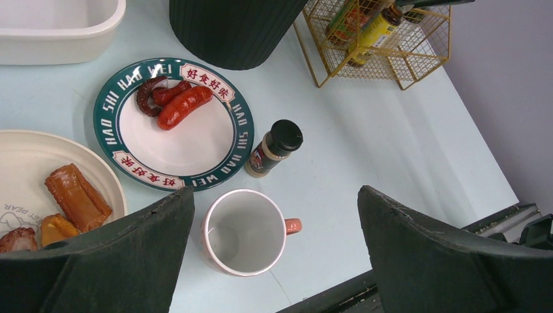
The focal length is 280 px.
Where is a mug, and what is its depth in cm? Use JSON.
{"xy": [246, 228], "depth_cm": 33.0}
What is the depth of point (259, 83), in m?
0.481
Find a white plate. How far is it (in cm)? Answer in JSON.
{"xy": [35, 152], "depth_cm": 29.5}
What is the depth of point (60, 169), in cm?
29.0
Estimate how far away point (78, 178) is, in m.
0.297
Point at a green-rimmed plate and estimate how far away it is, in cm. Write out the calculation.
Location: (192, 156)
Opposite edges: (94, 124), (253, 124)
Apparent size = 253 − 94 = 159 px
Physical size ≈ 19.9 cm
Distance = focal length × physical size / apparent size = 280 × 19.9 / 159 = 35.0 cm
